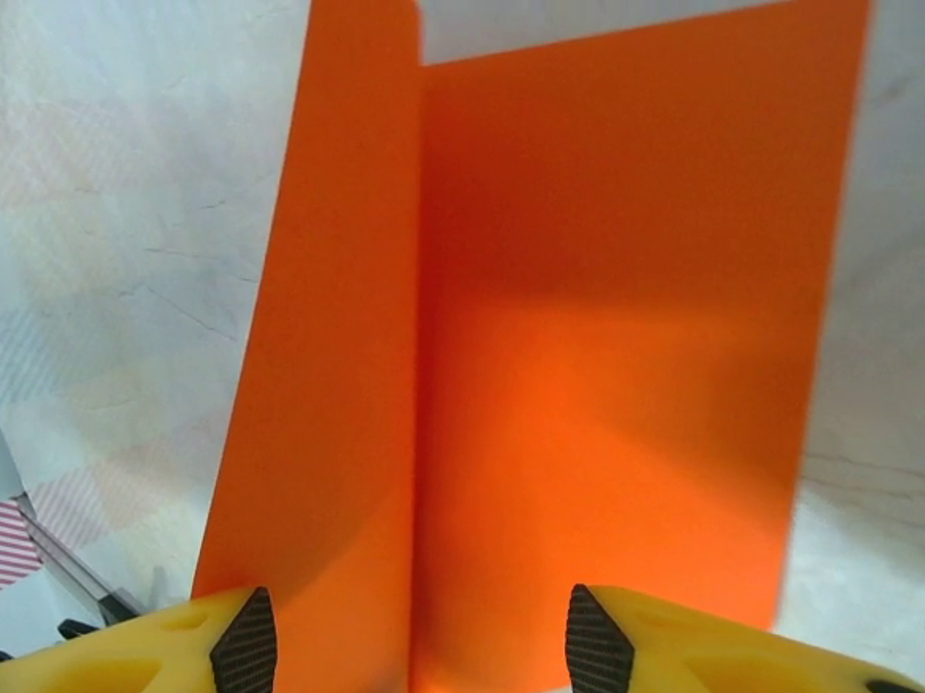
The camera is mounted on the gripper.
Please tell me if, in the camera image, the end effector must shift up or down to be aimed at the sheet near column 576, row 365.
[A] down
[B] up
[B]
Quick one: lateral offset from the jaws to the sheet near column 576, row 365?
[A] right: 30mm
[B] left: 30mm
[A]
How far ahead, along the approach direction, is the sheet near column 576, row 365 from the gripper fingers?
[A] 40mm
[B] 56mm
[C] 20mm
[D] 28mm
[A]
